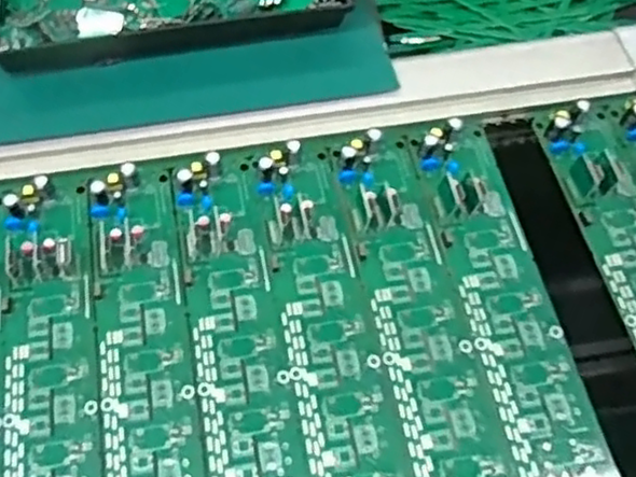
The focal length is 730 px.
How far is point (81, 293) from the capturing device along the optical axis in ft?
1.276

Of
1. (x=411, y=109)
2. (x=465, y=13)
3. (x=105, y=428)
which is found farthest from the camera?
(x=465, y=13)

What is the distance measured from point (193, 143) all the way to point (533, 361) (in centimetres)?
21.9

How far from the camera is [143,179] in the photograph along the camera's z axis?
1.380 ft

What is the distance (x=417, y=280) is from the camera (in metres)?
0.412

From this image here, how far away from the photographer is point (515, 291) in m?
0.414

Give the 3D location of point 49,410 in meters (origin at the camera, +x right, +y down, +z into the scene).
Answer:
(-0.135, 0.084, 0.365)

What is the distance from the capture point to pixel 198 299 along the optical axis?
394 mm

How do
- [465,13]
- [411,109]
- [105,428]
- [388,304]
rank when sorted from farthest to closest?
[465,13] > [411,109] > [388,304] > [105,428]

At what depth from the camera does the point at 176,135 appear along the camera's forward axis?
431mm

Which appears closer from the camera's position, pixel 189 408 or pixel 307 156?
pixel 189 408

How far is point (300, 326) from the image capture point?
15.55 inches

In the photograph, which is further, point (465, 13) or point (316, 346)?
point (465, 13)

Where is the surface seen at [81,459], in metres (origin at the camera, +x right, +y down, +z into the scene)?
(-0.115, 0.104, 0.358)

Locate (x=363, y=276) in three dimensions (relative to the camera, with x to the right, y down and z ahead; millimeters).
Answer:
(23, 19, 410)

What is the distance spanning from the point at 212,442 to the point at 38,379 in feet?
0.308

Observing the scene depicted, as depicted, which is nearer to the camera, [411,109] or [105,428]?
[105,428]

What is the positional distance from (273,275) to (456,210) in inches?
4.40

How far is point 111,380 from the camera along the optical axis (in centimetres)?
37.3

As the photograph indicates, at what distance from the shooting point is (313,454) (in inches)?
14.55

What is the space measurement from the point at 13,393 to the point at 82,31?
21.2 centimetres

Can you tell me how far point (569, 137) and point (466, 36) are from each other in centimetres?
16.7

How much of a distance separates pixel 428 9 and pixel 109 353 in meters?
0.382
